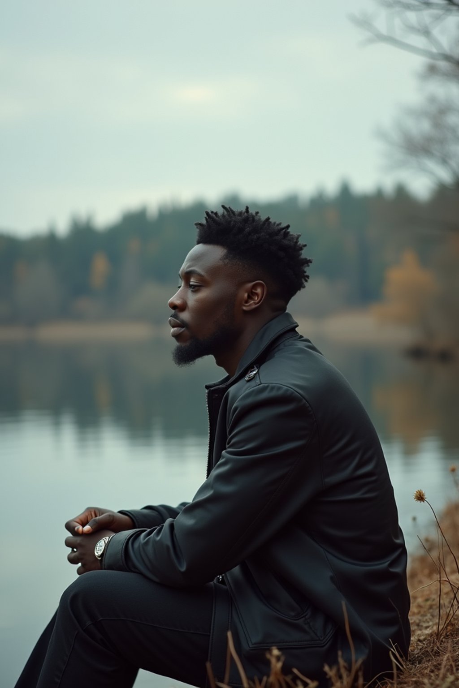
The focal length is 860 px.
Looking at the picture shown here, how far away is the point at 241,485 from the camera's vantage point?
2.11m

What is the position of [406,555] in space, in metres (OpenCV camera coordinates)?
(0.48, 0.58, 2.35)

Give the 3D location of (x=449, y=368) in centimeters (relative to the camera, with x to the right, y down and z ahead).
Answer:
(711, 79, 2777)

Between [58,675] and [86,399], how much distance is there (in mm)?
16581

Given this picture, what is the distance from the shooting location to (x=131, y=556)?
2.25 metres

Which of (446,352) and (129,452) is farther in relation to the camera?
(446,352)

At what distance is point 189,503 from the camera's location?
89.4 inches

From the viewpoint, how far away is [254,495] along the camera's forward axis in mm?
2111

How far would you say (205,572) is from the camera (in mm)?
2146

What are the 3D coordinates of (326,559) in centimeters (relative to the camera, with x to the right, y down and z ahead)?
(24, 54, 215)

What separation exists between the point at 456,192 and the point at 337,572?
21639mm

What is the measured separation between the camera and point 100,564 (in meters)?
2.38

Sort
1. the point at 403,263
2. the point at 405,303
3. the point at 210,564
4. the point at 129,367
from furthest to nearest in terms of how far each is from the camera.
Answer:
the point at 403,263 > the point at 405,303 > the point at 129,367 > the point at 210,564

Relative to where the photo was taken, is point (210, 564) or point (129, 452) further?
point (129, 452)

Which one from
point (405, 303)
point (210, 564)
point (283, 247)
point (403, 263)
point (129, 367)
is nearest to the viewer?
point (210, 564)

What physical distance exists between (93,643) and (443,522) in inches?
168

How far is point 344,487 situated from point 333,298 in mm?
71489

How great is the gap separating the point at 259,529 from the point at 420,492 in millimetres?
655

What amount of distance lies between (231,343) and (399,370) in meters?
24.6

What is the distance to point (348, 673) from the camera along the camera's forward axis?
2.10 metres

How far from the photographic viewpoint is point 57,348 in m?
47.6

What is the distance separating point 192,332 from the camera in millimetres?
2611

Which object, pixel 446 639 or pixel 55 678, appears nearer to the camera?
pixel 55 678
